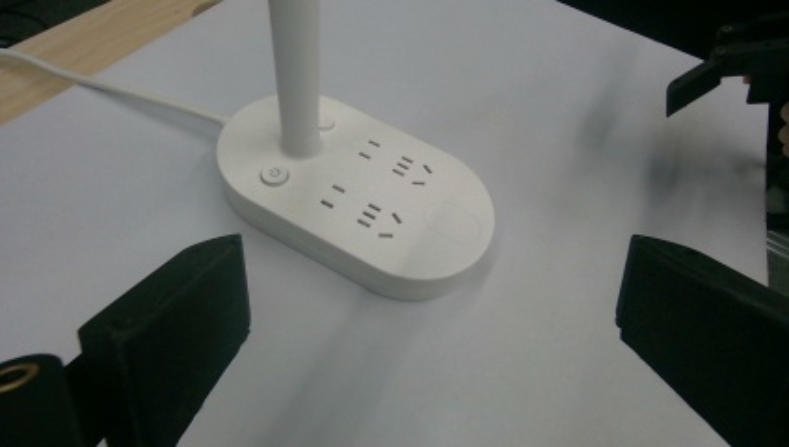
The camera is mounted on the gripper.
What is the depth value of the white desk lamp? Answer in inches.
9.3 in
